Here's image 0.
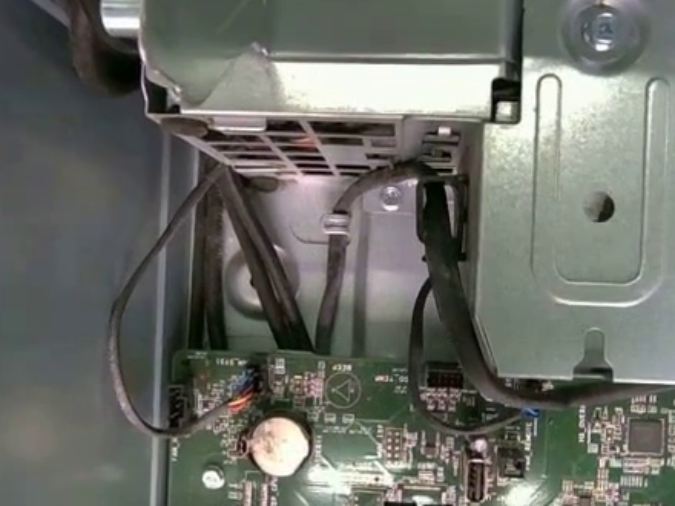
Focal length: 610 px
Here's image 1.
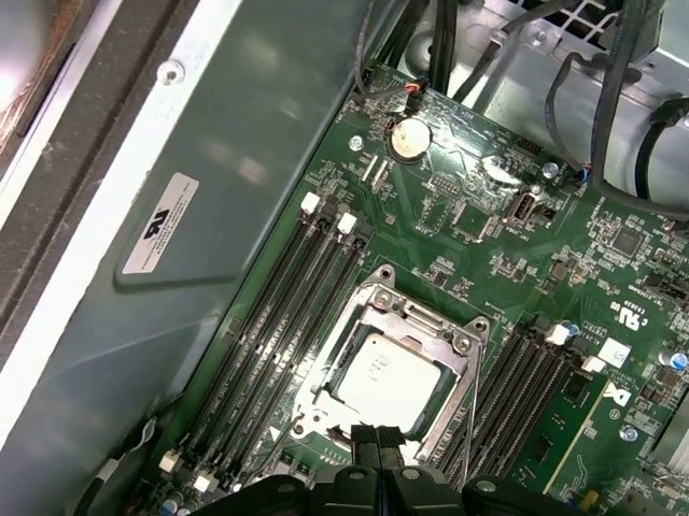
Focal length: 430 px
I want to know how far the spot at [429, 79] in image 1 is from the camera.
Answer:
Roughly 230 millimetres from the viewpoint.
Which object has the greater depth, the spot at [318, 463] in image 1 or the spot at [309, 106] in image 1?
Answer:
The spot at [318, 463] in image 1 is the more distant one.
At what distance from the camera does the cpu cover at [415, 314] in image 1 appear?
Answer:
Looks like 215 millimetres.
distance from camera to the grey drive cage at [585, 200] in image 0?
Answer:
121 millimetres or so.
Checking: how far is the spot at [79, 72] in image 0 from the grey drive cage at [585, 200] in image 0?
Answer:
Best guess: 119 millimetres.
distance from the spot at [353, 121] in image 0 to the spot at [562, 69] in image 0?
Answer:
Approximately 45 millimetres.
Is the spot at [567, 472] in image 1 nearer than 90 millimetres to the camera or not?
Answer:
no
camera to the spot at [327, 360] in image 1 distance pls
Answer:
221 millimetres.
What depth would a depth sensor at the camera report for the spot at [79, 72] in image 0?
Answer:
The depth is 147 millimetres.
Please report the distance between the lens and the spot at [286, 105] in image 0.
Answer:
Its depth is about 131 millimetres.
